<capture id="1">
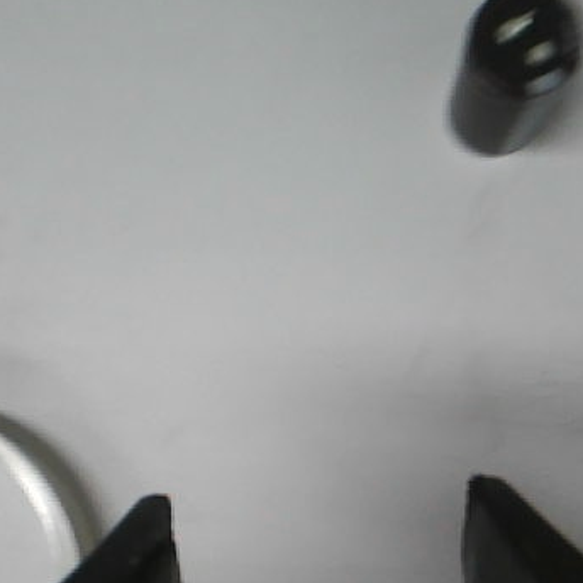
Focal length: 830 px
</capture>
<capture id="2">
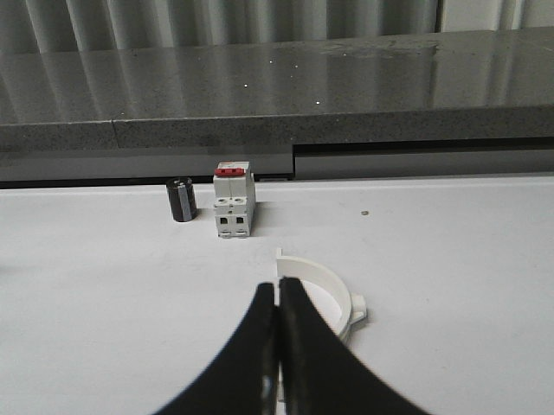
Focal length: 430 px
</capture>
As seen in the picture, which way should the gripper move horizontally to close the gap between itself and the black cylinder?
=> left
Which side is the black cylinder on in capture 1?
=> right
